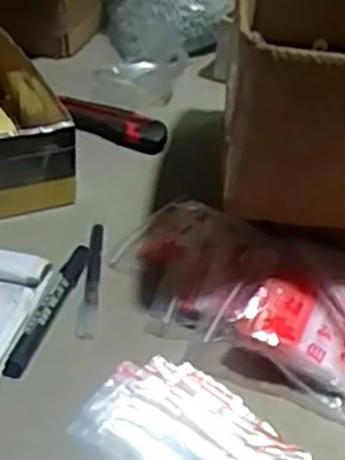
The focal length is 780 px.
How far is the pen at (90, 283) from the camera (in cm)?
60.4
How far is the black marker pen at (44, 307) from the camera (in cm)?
57.2
